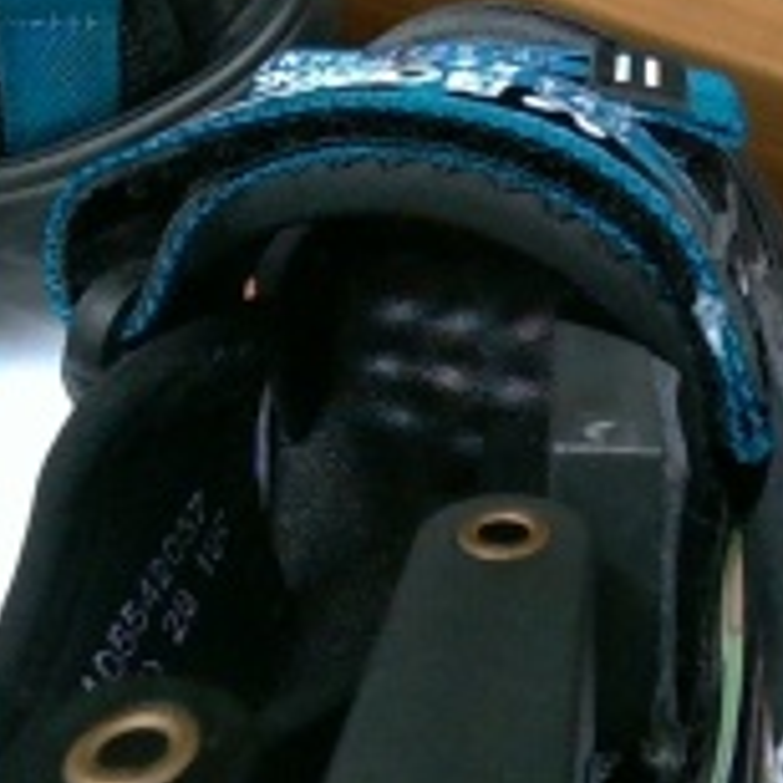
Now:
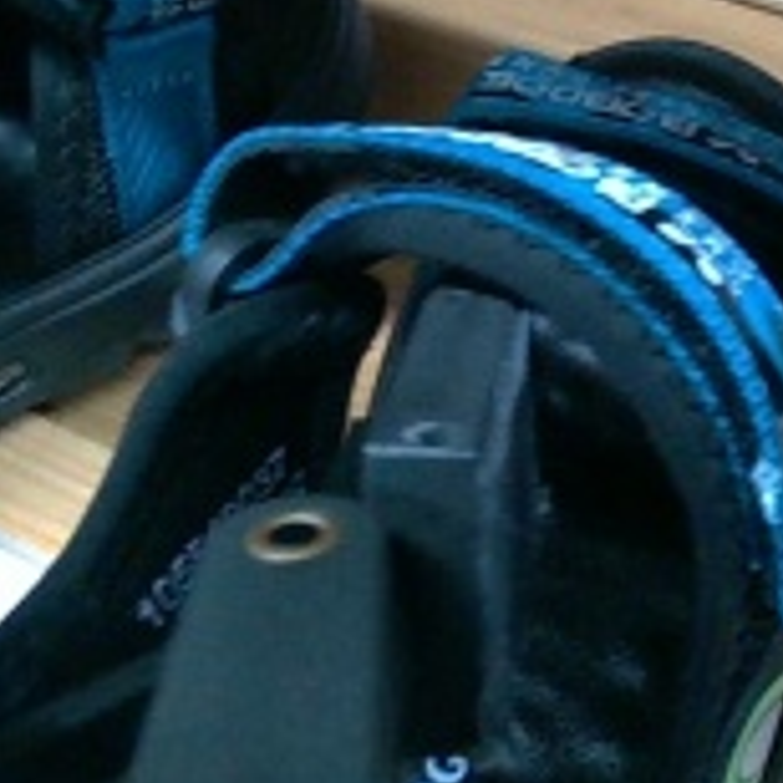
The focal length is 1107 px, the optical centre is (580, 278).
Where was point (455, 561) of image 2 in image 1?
on the gripper
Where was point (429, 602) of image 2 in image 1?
on the gripper
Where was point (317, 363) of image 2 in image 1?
on the gripper
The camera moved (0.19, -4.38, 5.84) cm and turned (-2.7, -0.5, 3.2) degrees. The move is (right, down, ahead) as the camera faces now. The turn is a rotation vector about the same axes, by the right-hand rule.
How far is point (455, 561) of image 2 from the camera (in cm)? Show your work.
Match in image 1: it moves with the camera, so can't triangulate
Estimated depth ≈ 7.0 cm
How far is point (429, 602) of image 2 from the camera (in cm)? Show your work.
Match in image 1: it moves with the camera, so can't triangulate
Estimated depth ≈ 7.1 cm
